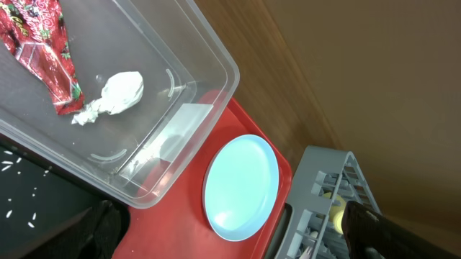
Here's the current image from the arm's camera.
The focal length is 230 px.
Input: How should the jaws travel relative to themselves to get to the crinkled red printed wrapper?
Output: 18.2 centimeters left, 6.2 centimeters up and 16.2 centimeters forward to reach the crinkled red printed wrapper.
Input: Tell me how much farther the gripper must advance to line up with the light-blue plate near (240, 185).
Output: Looks like 26.7 centimeters.
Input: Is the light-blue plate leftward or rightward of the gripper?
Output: For the light-blue plate, it's right.
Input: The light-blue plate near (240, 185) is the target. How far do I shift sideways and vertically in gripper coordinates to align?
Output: Aligning the claw with the light-blue plate near (240, 185) in the tool frame takes 1.9 centimeters right and 20.7 centimeters down.
